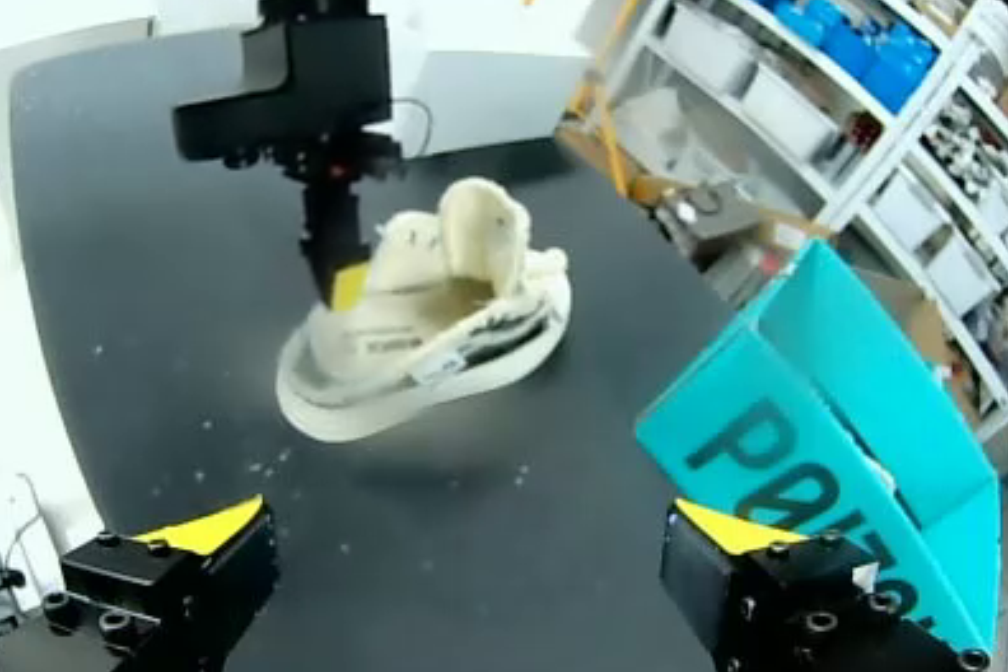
Identify the one closer to the camera: the sneaker at [459, 268] or the teal box. teal box
Before I do anything, I need to know how wide the sneaker at [459, 268] is. Report lengths in inches. Number only. 4.9
